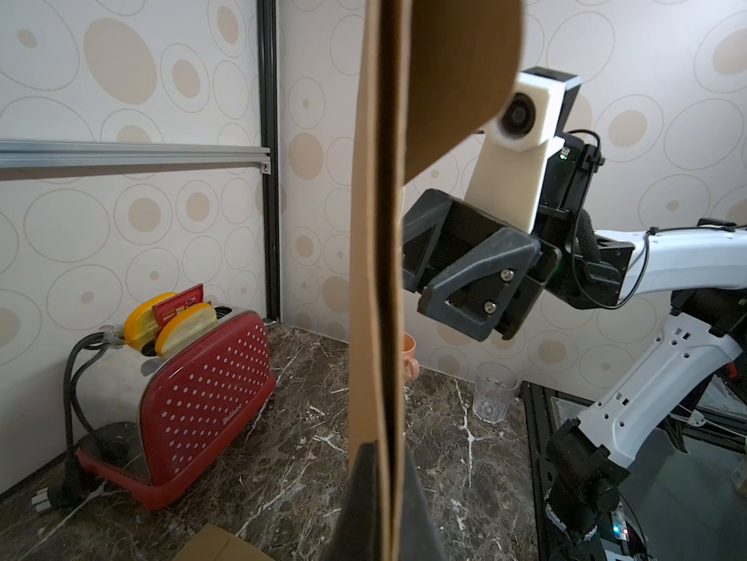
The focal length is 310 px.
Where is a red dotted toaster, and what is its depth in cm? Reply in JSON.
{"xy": [169, 410], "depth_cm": 41.2}
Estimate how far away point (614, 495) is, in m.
0.412
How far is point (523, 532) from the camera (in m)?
0.460
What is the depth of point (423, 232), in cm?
20.3
